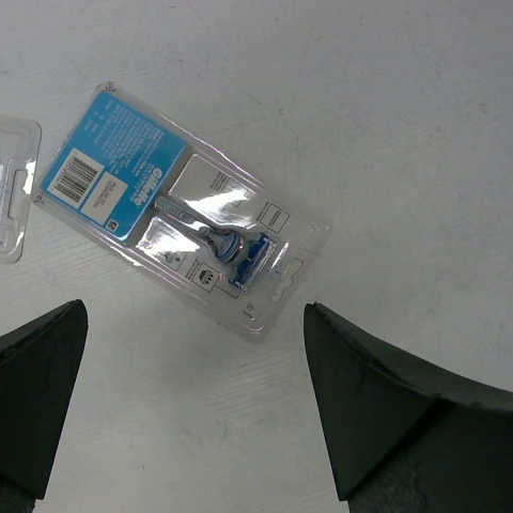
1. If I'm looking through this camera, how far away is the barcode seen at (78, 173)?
27.8 cm.
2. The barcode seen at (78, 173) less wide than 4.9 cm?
Yes.
